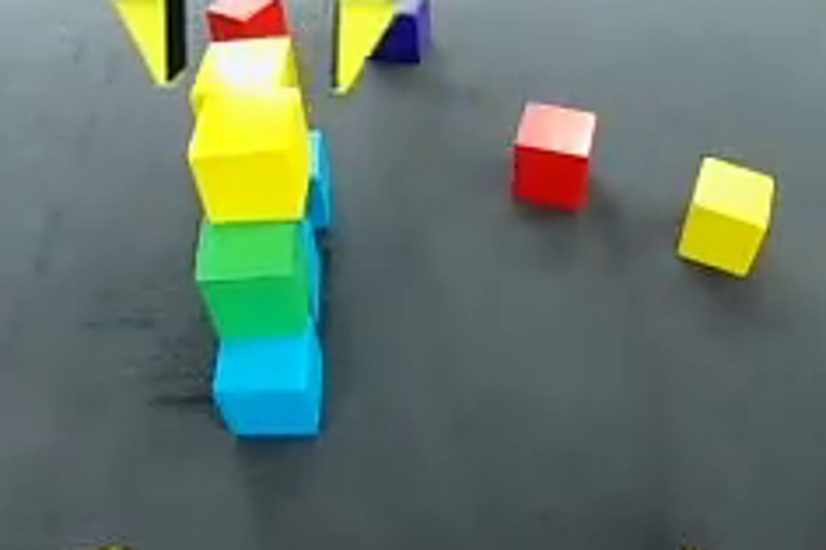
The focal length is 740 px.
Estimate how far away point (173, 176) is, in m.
0.335
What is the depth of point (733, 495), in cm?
22.4
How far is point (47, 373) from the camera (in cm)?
27.0
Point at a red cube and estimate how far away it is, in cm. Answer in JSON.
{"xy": [554, 138], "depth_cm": 29.1}
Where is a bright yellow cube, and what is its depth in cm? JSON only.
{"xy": [236, 68], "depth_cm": 23.5}
